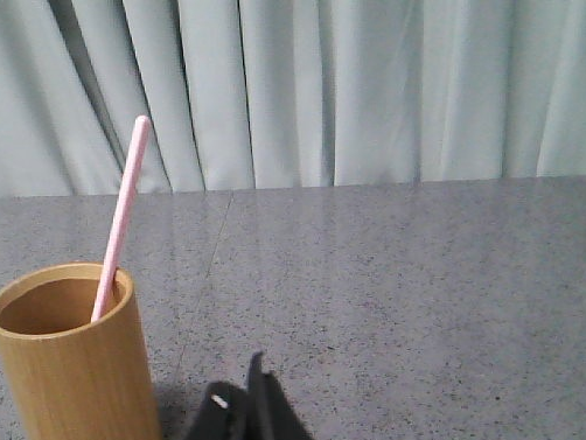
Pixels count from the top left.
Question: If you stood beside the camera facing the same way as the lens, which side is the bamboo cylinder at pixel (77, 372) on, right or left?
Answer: Left

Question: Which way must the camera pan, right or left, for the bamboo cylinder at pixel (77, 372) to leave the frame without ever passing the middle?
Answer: Right

